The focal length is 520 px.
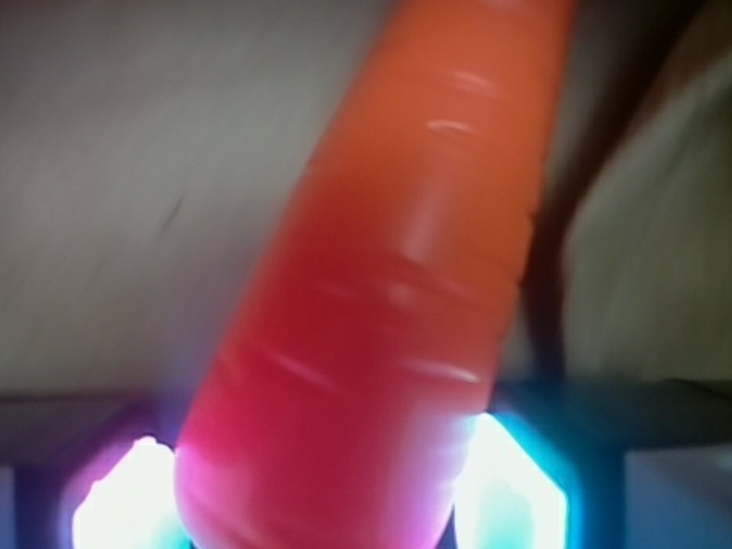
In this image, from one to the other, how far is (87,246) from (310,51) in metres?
0.042

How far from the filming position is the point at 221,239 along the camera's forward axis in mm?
71

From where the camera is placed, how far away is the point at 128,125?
66mm

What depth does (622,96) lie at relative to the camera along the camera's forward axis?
0.268ft

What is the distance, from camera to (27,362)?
0.066 metres

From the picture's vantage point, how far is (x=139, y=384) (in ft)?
0.228

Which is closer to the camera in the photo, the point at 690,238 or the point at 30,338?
the point at 30,338

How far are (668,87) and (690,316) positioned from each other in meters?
0.038

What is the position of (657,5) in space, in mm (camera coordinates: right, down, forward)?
(46, -42, 81)

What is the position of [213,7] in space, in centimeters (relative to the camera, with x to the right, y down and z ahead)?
(-2.1, -3.7, 6.8)

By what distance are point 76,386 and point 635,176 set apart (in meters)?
0.088

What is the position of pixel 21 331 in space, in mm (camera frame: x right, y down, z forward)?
(-47, 8, 65)

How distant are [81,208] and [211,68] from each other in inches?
1.04

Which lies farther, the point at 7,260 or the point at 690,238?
the point at 690,238

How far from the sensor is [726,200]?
87 millimetres

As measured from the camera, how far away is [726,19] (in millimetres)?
82

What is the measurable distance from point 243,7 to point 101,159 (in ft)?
0.095

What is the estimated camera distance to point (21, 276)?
0.212ft

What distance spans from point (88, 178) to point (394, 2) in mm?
50

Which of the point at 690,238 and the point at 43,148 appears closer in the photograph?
the point at 43,148

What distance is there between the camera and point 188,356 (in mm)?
71
